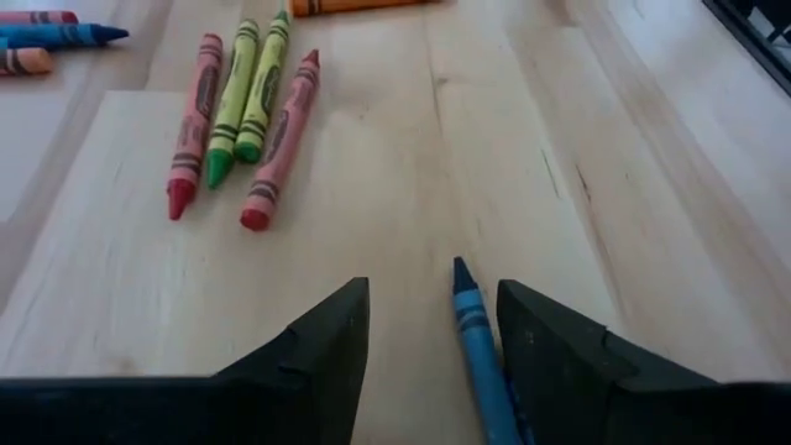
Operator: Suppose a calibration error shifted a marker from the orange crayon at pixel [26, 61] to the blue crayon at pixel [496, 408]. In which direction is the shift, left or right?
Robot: right
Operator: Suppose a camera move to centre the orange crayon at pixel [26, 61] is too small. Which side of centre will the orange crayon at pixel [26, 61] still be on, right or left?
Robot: left
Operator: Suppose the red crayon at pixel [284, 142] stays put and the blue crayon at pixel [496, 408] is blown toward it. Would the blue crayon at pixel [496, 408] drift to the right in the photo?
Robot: no
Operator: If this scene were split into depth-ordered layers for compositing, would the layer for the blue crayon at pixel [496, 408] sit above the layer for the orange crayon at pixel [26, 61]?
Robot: yes
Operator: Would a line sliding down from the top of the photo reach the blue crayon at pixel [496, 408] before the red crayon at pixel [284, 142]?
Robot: no
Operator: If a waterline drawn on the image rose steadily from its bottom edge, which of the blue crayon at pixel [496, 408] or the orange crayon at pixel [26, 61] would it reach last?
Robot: the orange crayon
